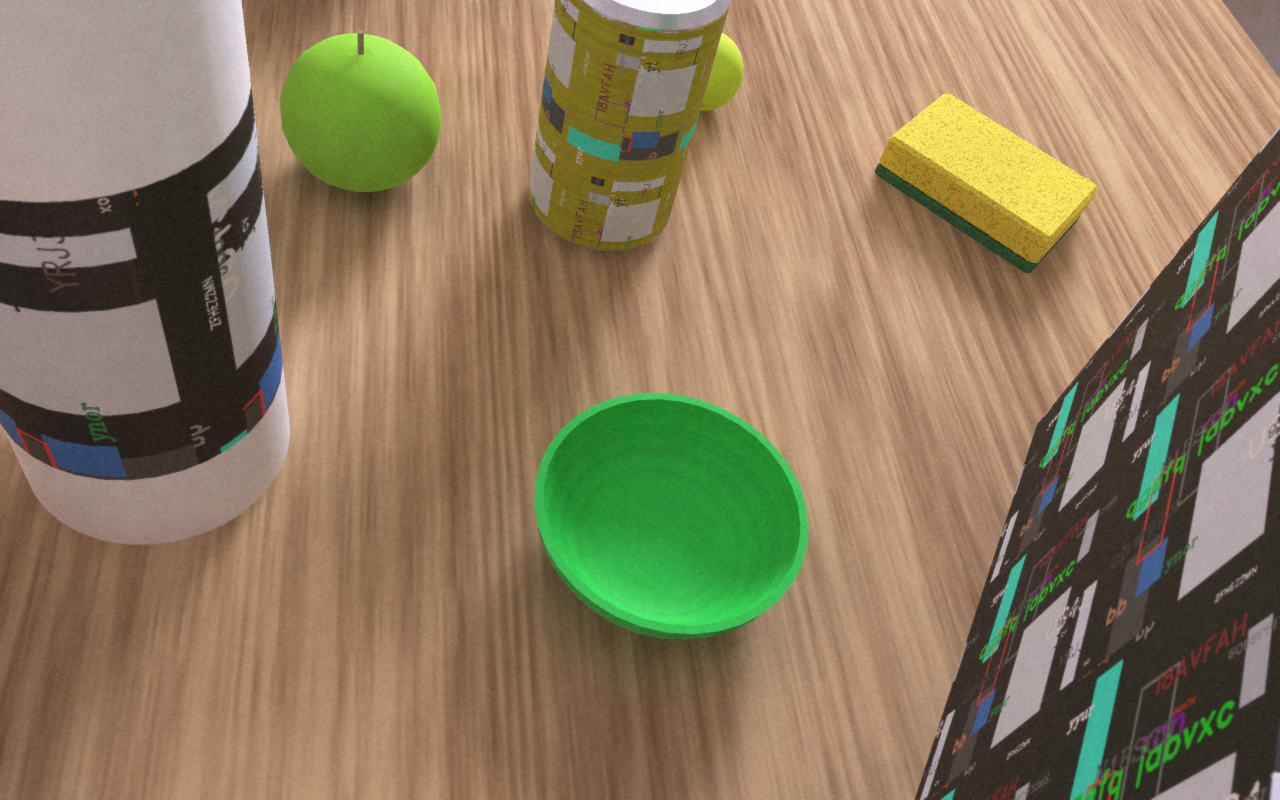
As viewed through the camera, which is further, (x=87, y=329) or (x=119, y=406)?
(x=119, y=406)

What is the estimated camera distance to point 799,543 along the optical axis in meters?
0.375

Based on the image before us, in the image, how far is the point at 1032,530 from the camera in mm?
387

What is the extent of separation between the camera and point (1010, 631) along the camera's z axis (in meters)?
0.350

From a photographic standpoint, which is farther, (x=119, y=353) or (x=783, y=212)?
(x=783, y=212)

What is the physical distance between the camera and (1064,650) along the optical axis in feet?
0.954

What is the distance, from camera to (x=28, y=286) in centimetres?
26.3

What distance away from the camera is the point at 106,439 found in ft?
1.032

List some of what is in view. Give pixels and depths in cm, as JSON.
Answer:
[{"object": "bowl", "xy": [670, 515], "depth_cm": 40.4}]

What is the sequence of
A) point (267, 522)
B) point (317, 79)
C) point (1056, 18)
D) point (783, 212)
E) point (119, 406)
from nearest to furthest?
point (119, 406)
point (267, 522)
point (317, 79)
point (783, 212)
point (1056, 18)

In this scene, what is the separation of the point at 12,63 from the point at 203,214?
0.062 m

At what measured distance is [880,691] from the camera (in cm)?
38.1

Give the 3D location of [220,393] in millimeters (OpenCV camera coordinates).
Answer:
(-125, -2, 323)

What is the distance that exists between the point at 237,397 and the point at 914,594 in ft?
0.820

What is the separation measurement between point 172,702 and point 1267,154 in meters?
0.381

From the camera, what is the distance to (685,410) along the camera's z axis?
0.405 meters

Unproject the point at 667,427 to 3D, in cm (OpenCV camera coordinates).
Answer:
(1.0, 1.0, 41.0)

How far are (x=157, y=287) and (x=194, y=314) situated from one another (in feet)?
0.056
